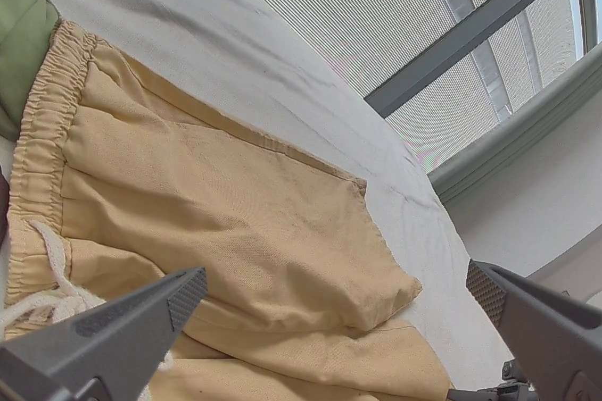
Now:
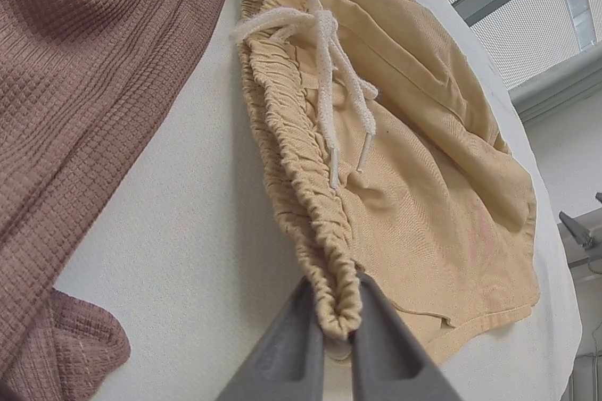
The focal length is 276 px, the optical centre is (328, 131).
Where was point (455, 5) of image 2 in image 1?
[372, 95]
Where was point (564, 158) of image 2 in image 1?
[495, 227]
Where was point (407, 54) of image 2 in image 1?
[211, 306]
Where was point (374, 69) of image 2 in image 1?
hidden
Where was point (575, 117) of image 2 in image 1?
[501, 185]
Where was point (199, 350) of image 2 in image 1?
out of view
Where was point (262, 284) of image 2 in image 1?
out of view
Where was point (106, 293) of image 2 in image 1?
out of view
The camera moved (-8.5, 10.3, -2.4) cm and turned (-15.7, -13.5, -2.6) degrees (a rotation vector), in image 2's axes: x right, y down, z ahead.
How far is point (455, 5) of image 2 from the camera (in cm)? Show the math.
Same point in image 1: (372, 95)
Lens distortion: too large to triangulate
Depth ≈ 129.7 cm
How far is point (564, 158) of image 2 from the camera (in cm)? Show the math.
Same point in image 1: (495, 227)
Lens distortion: too large to triangulate
Depth ≈ 150.9 cm
